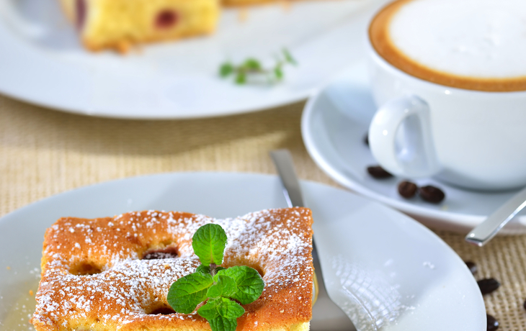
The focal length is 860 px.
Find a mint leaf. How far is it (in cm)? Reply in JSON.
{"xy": [245, 283], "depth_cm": 29.4}
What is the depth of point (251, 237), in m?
0.319
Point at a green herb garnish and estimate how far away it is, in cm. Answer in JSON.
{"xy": [257, 70], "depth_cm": 51.0}
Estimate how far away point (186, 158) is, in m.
0.443
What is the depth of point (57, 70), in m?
0.497
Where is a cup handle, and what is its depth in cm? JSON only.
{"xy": [405, 142], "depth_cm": 39.0}
